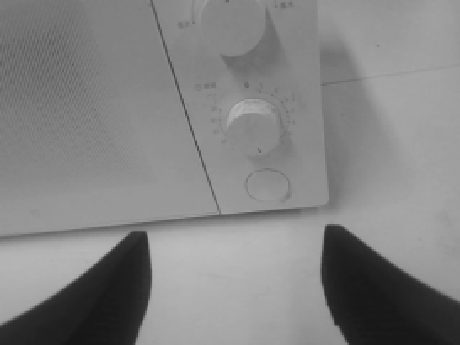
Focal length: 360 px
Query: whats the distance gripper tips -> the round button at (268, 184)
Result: roughly 170 mm
